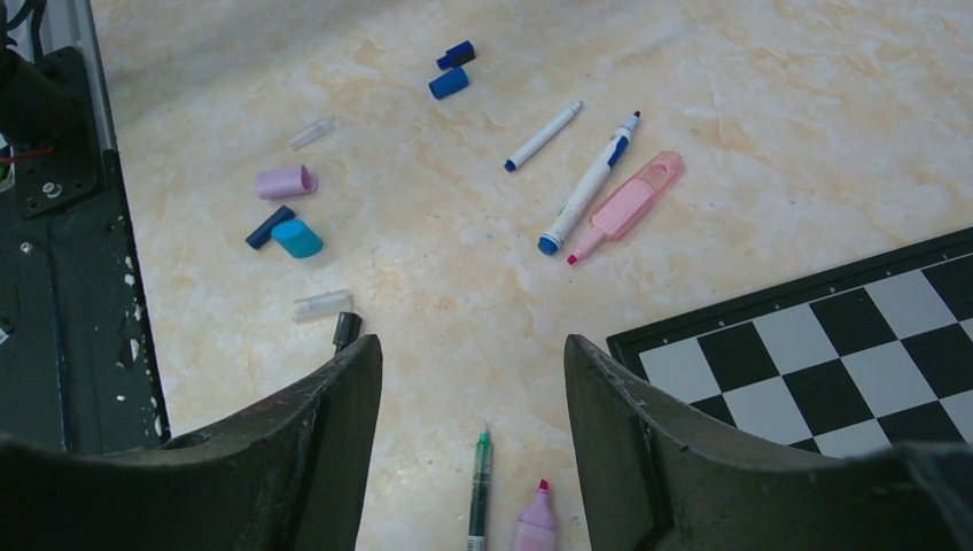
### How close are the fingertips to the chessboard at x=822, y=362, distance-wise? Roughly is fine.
240 millimeters

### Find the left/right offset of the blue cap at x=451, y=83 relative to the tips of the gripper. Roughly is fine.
Left: 25 millimeters

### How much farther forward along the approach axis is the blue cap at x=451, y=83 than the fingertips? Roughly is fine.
312 millimeters

